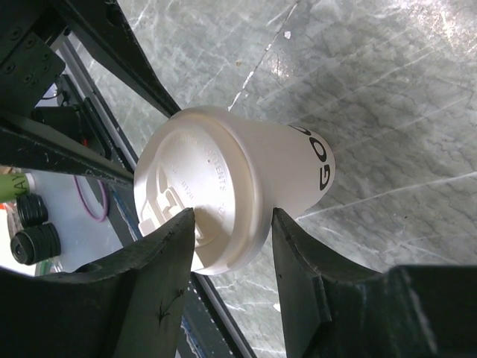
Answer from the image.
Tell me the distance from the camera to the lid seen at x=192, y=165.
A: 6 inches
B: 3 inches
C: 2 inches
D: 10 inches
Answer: A: 6 inches
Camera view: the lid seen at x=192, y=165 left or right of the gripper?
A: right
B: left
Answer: B: left
